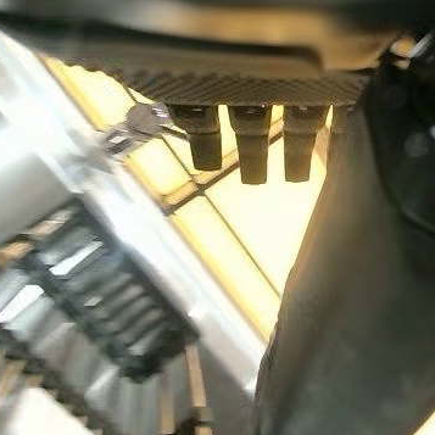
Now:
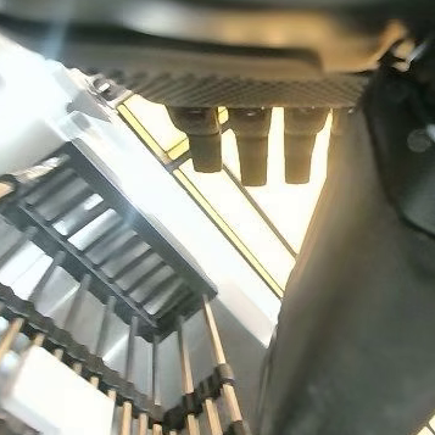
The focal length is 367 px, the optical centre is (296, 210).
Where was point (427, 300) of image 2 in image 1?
on the gripper
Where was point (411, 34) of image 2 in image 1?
on the gripper
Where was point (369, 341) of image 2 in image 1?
on the gripper
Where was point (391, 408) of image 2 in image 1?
on the gripper
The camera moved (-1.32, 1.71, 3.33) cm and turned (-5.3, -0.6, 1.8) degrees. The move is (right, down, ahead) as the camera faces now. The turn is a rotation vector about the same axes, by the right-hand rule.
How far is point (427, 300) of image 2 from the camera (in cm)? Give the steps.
In image 1: it moves with the camera, so can't triangulate
Depth by eye ≈ 5.5 cm
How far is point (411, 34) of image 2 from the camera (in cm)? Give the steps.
In image 1: it moves with the camera, so can't triangulate
Depth by eye ≈ 5.0 cm
